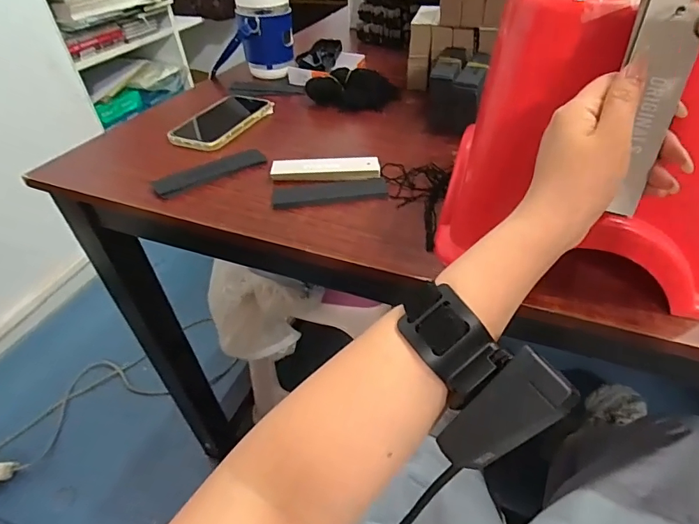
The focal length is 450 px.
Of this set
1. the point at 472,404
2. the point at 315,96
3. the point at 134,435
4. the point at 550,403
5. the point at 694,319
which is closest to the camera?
the point at 550,403

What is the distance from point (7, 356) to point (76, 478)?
44.4 centimetres

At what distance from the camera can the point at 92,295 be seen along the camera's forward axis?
1489 millimetres

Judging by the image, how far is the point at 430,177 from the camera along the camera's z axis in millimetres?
522

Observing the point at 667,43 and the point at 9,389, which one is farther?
the point at 9,389

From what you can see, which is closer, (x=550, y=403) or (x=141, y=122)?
(x=550, y=403)

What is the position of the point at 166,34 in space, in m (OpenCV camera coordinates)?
(-0.685, -0.867, 1.699)

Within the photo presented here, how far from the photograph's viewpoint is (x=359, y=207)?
49.1cm

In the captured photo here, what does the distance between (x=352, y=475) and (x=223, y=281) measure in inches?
24.58

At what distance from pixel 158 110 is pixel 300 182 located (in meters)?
0.374

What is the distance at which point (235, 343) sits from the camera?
2.802 feet

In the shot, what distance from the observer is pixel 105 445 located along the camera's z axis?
115.8 cm

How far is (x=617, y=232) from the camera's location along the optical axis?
0.330 m

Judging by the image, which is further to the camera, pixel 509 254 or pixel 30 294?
pixel 30 294

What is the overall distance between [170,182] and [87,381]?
0.913 meters

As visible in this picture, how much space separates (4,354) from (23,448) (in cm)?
34.3

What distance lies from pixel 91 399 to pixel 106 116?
961 mm

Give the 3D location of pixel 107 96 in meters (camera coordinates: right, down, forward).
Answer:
(-0.824, -0.575, 1.571)

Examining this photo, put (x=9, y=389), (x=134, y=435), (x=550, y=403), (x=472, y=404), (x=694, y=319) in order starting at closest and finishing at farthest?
(x=550, y=403)
(x=472, y=404)
(x=694, y=319)
(x=134, y=435)
(x=9, y=389)

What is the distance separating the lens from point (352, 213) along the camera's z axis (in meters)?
0.483

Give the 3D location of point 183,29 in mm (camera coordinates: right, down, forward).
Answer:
(-649, -924, 1766)

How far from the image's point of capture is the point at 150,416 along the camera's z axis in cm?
121.8

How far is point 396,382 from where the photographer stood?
0.224m
